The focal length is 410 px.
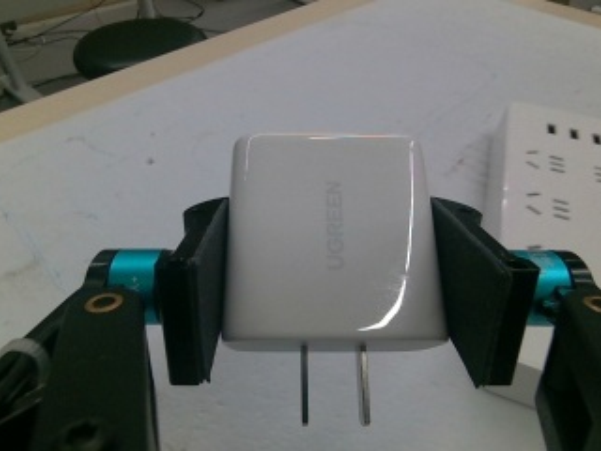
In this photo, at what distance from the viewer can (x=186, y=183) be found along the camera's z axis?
267 millimetres

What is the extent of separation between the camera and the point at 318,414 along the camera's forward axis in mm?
172

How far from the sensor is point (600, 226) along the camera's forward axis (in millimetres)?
215

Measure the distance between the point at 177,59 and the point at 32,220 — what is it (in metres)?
0.224

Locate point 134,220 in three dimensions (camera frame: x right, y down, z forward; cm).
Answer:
(-10.0, -0.3, 24.3)

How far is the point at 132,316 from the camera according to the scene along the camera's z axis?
2.60 inches

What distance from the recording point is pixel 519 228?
0.693ft

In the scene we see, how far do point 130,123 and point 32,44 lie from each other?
1.969 metres

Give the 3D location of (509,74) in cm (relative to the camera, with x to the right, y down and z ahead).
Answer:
(20.1, -14.5, 39.4)

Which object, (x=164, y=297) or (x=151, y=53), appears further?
(x=151, y=53)

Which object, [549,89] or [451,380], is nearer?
[451,380]

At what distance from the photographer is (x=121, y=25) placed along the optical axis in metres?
0.964

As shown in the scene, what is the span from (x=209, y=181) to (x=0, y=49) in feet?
5.000

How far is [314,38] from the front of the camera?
0.432 m

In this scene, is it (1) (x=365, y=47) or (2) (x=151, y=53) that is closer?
(1) (x=365, y=47)

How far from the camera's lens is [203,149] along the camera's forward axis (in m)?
0.293

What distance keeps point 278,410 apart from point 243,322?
10.5cm
